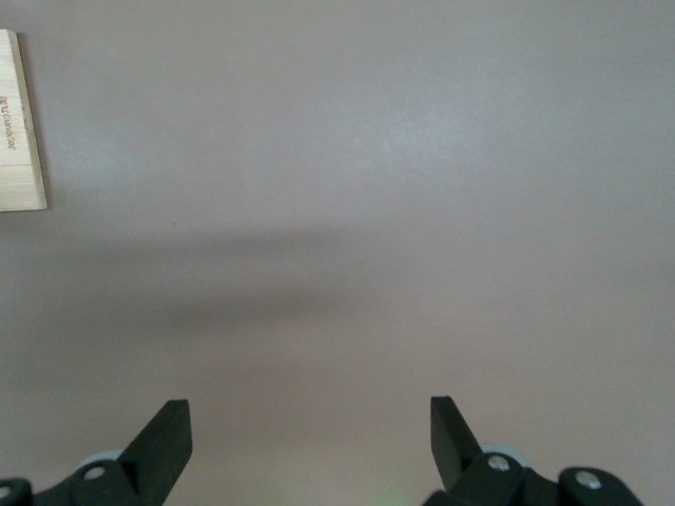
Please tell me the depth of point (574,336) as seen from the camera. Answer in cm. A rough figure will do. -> 61
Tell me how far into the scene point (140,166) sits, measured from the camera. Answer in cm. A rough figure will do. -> 58
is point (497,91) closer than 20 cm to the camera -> No.
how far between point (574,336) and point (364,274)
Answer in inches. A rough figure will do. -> 13
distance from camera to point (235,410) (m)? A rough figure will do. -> 0.65
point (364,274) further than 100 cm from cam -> No.
